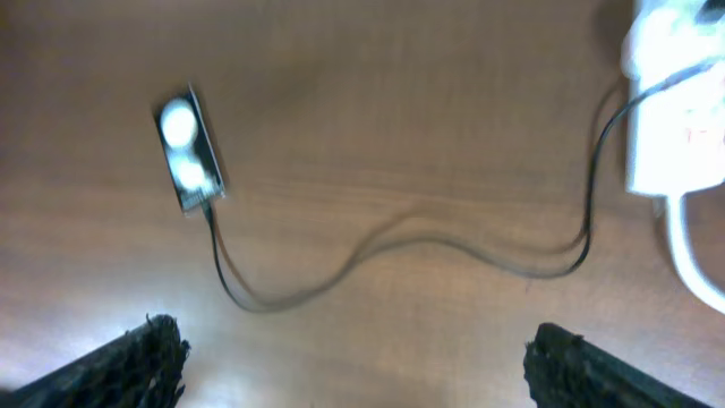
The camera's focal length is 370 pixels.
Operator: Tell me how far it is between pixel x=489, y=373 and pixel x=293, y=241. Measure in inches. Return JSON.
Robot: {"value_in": 10.1}
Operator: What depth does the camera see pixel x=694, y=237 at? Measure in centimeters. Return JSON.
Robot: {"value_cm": 32.9}
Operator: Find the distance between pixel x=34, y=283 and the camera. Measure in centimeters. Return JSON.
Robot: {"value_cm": 57.6}
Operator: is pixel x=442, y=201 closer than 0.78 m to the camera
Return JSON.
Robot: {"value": true}
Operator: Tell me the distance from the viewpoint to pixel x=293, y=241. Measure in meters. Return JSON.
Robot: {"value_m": 0.449}
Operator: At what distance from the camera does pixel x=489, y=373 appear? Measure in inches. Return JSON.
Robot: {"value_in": 14.5}
